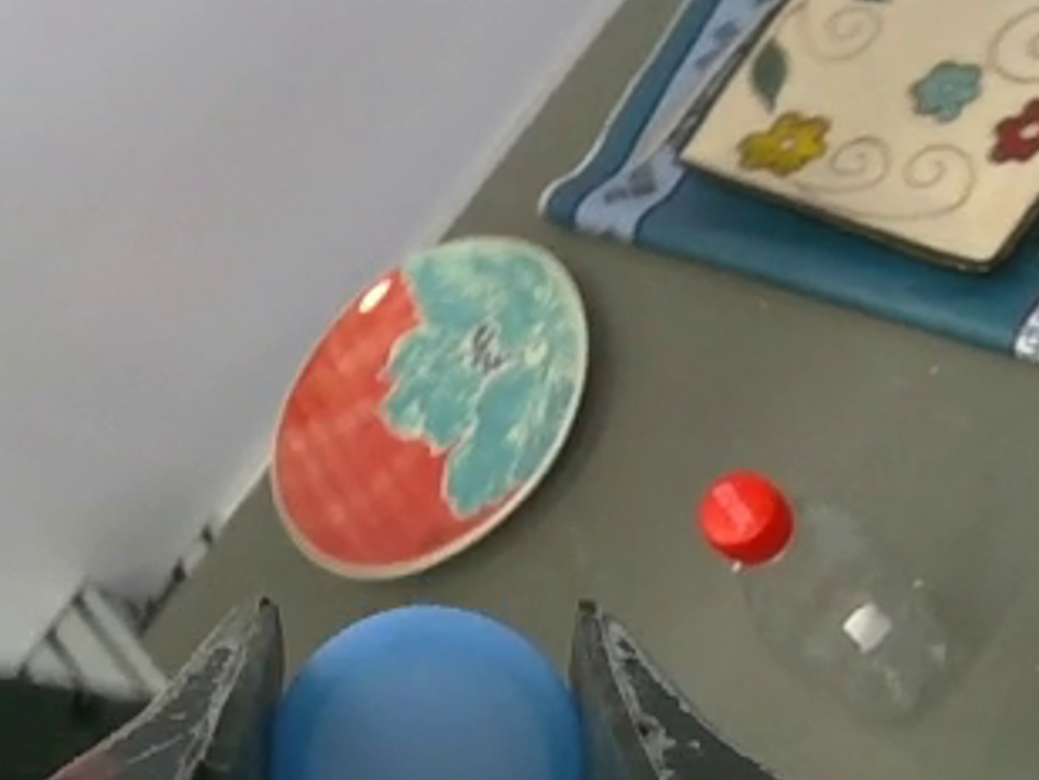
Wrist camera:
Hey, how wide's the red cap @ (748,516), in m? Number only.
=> 0.030
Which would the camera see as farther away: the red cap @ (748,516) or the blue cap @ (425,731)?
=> red cap
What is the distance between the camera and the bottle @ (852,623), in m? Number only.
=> 0.485
